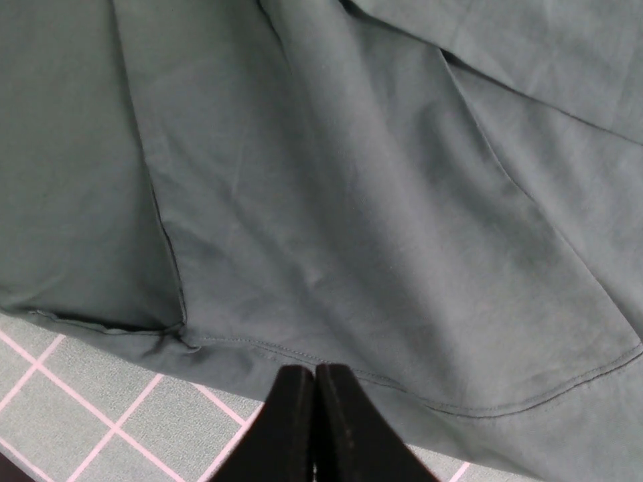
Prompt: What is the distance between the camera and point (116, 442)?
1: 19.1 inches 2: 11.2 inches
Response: 2

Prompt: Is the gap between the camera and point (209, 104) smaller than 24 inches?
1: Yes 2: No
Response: 1

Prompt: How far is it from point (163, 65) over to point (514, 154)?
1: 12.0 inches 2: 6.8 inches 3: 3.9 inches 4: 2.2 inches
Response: 2

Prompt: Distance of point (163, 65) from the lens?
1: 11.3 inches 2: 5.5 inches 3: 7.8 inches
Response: 1

